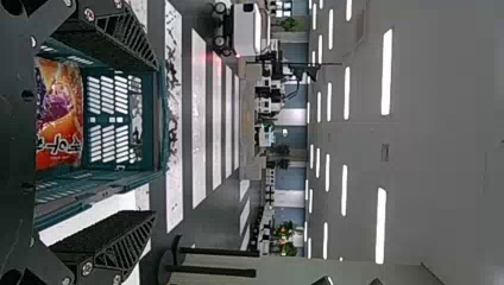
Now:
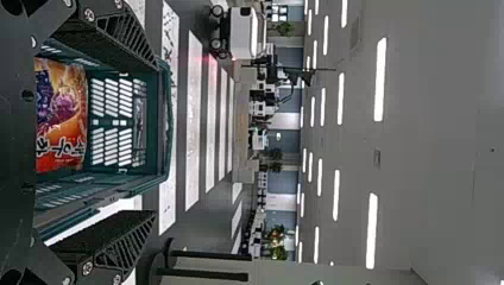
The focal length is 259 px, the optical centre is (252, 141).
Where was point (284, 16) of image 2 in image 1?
[288, 11]
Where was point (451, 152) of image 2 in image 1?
[460, 144]
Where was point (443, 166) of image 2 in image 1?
[453, 159]
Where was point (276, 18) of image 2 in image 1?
[280, 13]
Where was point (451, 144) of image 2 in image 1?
[460, 136]
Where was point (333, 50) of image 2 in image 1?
[338, 44]
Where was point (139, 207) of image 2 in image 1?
[145, 206]
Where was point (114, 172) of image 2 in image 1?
[112, 169]
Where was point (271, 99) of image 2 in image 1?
[277, 95]
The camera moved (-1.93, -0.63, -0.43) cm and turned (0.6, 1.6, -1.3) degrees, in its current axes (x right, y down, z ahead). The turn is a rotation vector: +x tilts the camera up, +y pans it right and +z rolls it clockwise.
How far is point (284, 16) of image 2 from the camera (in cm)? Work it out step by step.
Same point in image 1: (288, 11)
Lens distortion: small
With the camera's turn undone = (288, 11) rotated by (-0.6, -1.6, 1.3) degrees = (283, 16)
Shift in x = 283 − 284 = -1 px, too small to triangulate
Estimated depth ≈ 1383.4 cm
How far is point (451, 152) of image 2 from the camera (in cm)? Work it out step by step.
Same point in image 1: (460, 144)
Lens distortion: small
With the camera's turn undone = (460, 144) rotated by (-0.6, -1.6, 1.3) degrees = (448, 151)
Shift in x = 448 − 451 = -3 px, too small to triangulate
Estimated depth ≈ 233.4 cm
